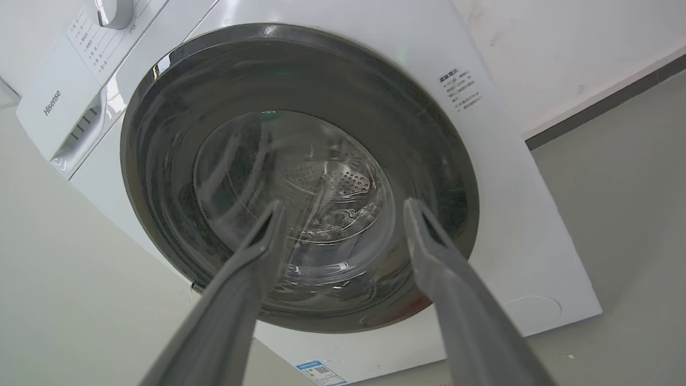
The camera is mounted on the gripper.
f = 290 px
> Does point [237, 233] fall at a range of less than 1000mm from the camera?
Yes
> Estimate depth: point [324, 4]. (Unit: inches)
About 11.8in
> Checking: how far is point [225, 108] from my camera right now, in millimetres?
About 361mm
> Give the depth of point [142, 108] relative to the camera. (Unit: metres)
About 0.369m
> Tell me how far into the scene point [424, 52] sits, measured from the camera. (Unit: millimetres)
About 310mm
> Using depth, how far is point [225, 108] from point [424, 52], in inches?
About 9.5in
